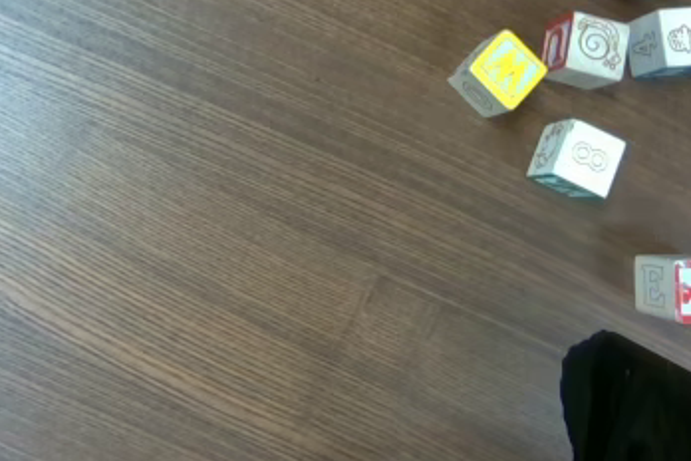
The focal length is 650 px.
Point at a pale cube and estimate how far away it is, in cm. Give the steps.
Location: (674, 48)
Opposite edges: (668, 8), (677, 71)
Size in the image = sqrt((677 - 668)**2 + (71 - 8)**2) = 64 px
Real size ~ 3.2 cm
Depth = focal length * real size / size in the image = 650 * 3.2 / 64 = 32.5 cm
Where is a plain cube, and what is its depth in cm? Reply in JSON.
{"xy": [584, 38], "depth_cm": 31.9}
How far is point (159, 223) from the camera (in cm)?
32.3
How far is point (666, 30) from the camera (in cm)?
32.3
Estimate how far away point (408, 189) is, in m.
0.335
